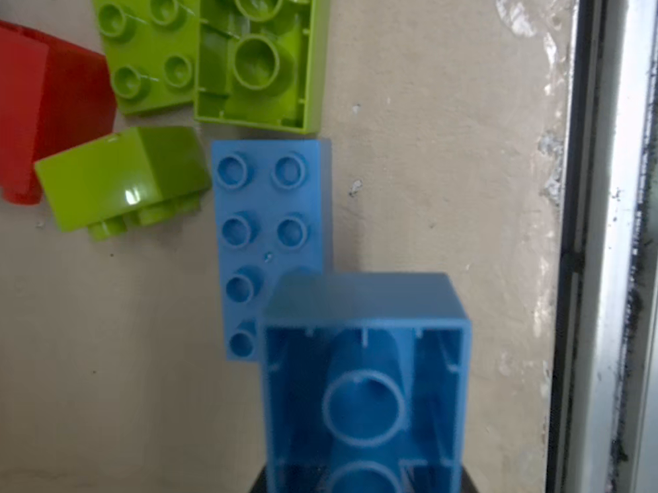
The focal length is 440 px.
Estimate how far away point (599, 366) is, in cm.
14.9
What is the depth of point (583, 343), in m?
0.15
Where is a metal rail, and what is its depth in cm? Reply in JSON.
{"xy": [653, 264], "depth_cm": 14.1}
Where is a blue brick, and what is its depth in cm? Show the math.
Position in the image: (364, 435)
Opposite edges: (267, 458), (461, 458)
Size in pixels = 461 - 267 = 194 px
Actual size ≈ 3.1 cm
Depth = focal length * actual size / size in pixels = 440 * 3.1 / 194 = 7.0 cm
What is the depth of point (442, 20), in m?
0.13
